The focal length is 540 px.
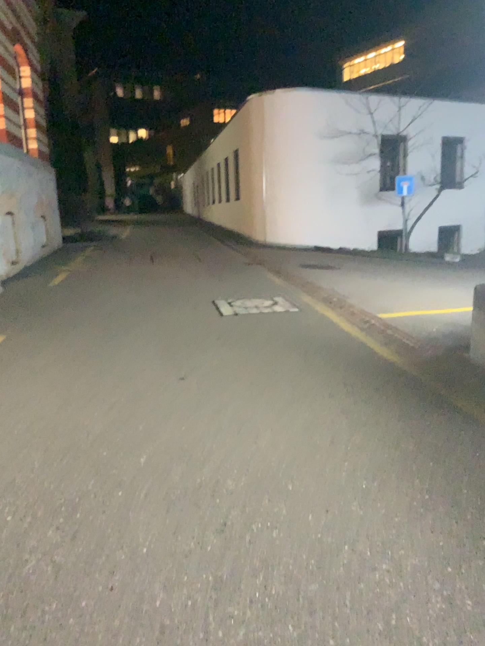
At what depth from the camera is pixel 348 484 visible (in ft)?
9.50

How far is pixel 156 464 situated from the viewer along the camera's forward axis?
10.2 ft

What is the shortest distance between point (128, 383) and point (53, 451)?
113 centimetres

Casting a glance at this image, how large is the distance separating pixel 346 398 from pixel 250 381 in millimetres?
804

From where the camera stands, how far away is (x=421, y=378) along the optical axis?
4.45 metres

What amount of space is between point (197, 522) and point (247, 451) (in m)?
0.76

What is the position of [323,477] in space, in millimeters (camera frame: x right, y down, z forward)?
(449, 884, 2971)

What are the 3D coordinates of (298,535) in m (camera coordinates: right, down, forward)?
(0.26, 1.00, 2.46)

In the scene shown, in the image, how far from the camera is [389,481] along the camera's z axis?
292 cm

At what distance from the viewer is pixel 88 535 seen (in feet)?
8.10

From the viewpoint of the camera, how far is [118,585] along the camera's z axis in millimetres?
2145

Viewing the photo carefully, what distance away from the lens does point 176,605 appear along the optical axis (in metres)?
2.05

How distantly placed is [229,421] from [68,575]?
5.41 feet

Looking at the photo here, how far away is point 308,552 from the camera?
2.34 meters

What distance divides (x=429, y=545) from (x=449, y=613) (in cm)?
40

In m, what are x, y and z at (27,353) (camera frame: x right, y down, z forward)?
(-1.97, 0.34, 4.99)

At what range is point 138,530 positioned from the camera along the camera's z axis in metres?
2.51
